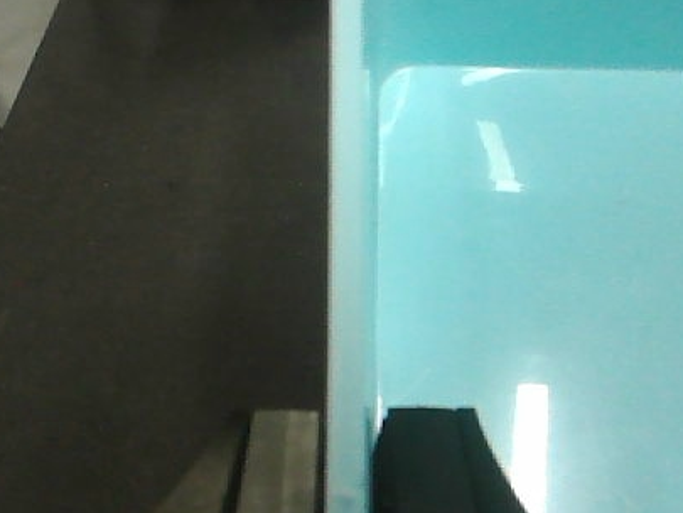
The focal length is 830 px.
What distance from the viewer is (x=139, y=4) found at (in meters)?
0.672

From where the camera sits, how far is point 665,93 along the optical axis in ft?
0.734

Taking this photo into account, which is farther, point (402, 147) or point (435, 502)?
point (402, 147)

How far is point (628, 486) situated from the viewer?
0.638ft

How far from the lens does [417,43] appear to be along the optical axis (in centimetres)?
22.1

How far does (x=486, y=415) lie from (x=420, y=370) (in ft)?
0.061

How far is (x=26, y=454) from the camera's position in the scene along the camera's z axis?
47.9 cm

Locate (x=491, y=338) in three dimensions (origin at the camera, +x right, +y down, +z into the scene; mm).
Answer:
(37, 20, 206)

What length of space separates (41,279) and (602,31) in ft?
1.367

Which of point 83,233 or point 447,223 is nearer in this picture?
point 447,223

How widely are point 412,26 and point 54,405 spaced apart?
370 millimetres

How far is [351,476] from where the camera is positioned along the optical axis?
0.086m

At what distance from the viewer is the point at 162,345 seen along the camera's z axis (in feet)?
1.730

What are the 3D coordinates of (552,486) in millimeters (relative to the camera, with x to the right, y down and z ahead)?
(48, 53, 195)

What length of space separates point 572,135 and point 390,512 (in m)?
0.158

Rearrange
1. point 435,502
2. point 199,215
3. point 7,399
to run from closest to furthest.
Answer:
point 435,502
point 7,399
point 199,215

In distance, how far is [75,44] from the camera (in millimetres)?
653

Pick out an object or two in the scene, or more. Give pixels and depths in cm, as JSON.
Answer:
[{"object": "tub", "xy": [660, 329], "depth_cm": 20.5}]
